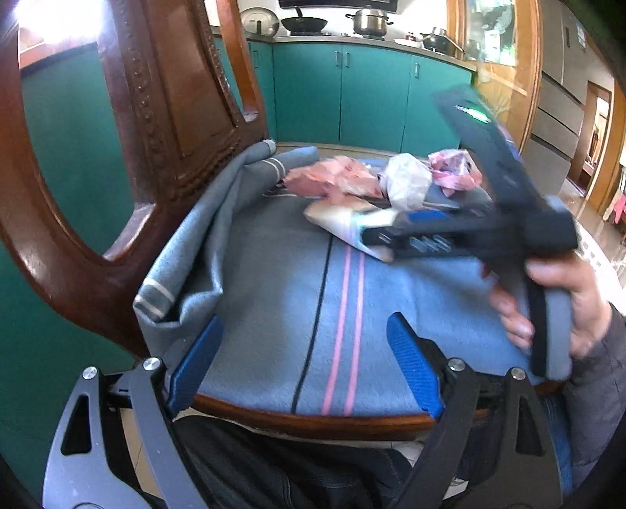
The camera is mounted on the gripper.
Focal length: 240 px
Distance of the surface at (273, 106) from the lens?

Approximately 1325mm.

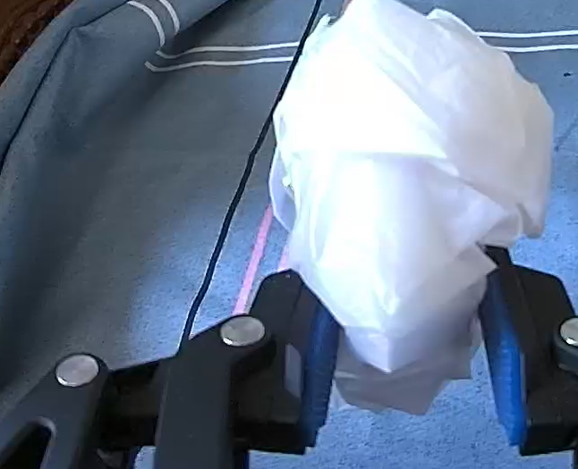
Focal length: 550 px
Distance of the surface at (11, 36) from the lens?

Approximately 266mm.

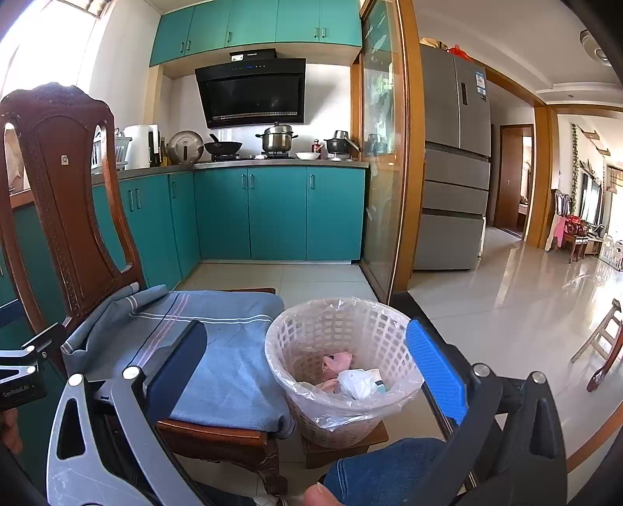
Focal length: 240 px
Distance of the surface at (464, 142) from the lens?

Approximately 1382mm.

